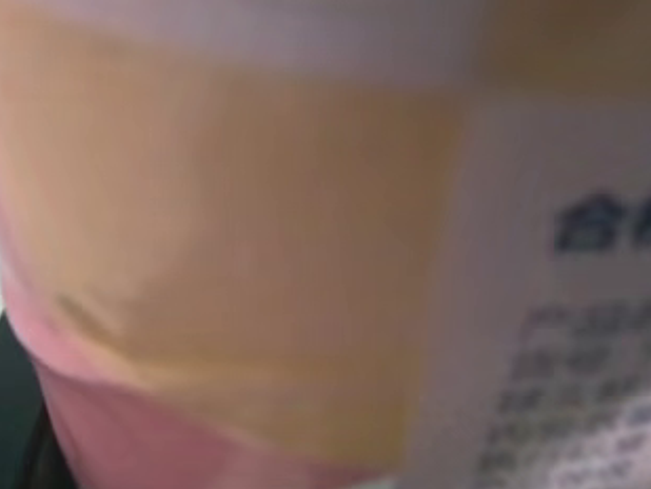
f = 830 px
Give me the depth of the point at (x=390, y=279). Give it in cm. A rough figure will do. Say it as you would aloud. Five centimetres.
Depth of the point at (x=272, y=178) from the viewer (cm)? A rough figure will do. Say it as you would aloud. Four centimetres.
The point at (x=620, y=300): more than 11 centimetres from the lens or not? No.
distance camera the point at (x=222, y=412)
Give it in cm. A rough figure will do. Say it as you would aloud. Six centimetres.
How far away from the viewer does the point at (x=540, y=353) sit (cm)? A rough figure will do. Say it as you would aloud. Five centimetres.
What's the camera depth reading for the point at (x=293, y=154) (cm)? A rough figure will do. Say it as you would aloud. Four centimetres.
